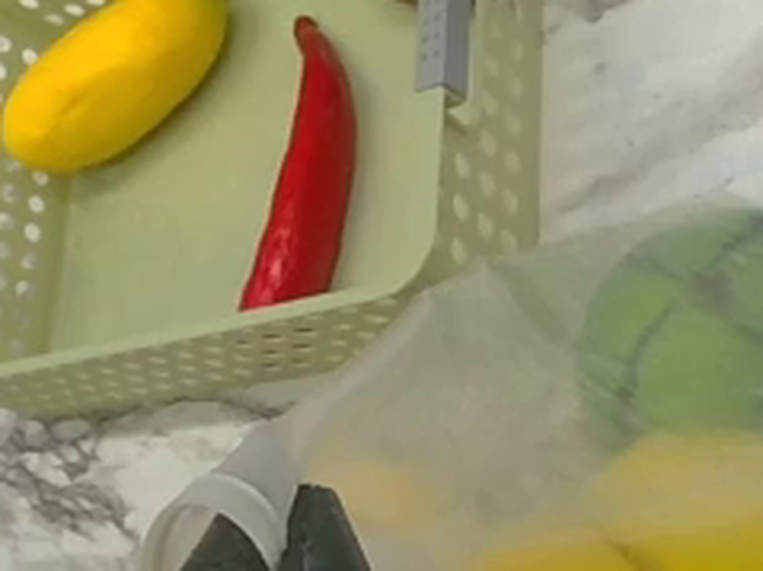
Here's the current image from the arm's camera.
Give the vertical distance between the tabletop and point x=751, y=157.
It's 0.0 centimetres up.

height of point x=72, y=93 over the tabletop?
Its height is 5.5 centimetres.

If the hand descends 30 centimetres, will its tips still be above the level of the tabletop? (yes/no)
no

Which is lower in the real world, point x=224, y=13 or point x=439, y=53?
It's point x=224, y=13.

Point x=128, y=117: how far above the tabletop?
It's 3.4 centimetres up.

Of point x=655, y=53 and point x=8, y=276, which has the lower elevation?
Point x=655, y=53 is lower.

